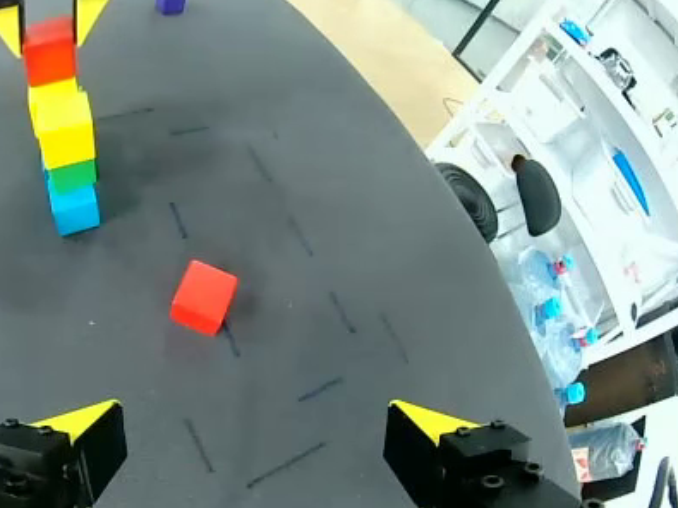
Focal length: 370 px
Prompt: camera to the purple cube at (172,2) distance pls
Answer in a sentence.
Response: Measured from the camera, the purple cube at (172,2) is 0.353 metres away.

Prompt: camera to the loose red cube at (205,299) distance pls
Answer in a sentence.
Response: Measured from the camera, the loose red cube at (205,299) is 0.191 metres away.

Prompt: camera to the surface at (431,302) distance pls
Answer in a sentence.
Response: Measured from the camera, the surface at (431,302) is 0.306 metres away.

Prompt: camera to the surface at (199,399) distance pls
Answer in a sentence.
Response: Measured from the camera, the surface at (199,399) is 0.189 metres away.

